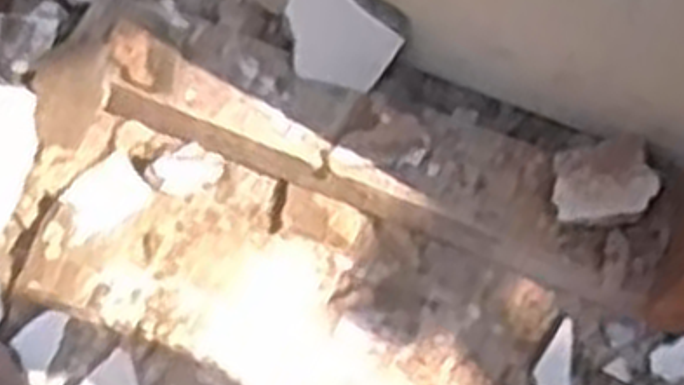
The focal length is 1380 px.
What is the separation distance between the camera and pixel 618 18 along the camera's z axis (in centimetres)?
107.5

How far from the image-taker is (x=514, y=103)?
1310 millimetres

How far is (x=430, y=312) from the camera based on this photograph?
1.305 m

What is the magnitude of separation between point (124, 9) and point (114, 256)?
0.778ft

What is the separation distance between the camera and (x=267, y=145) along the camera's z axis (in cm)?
127.1

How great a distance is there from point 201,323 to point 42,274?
155 mm

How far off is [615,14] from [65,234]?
55.3cm

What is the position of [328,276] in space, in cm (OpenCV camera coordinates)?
(-1.3, 7.9, 131.7)

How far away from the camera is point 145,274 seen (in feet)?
4.303

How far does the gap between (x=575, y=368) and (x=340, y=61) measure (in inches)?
13.98

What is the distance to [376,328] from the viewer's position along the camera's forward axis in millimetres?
1305

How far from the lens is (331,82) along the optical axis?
1280 millimetres

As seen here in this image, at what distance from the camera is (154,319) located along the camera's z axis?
130.4cm

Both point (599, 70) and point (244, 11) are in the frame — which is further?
point (244, 11)

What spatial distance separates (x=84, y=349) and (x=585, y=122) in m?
0.509

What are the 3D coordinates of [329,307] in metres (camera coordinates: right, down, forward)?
(-0.012, 0.109, 1.313)

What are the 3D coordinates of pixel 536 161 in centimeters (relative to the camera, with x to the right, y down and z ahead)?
(17.7, -2.9, 125.8)

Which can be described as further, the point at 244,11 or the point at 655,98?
the point at 244,11

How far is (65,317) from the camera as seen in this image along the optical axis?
4.211 feet

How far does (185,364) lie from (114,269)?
0.371 ft
